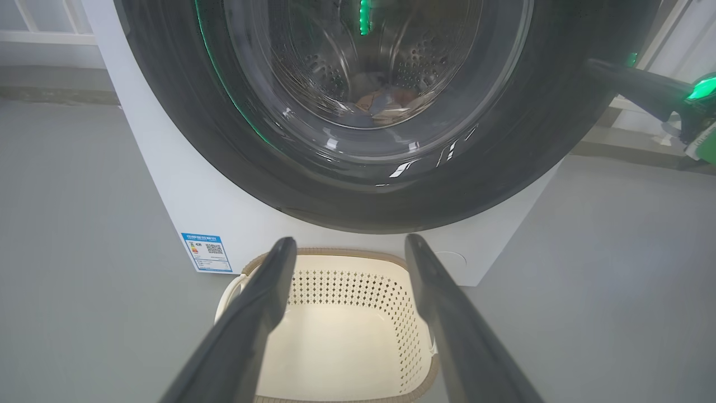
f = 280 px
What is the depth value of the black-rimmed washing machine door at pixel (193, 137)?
about 30.7 centimeters
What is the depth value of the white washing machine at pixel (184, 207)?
about 41.7 centimeters
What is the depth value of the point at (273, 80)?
about 31.6 centimeters
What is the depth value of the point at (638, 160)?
about 124.1 centimeters
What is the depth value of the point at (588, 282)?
about 62.2 centimeters
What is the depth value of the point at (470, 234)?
about 46.1 centimeters
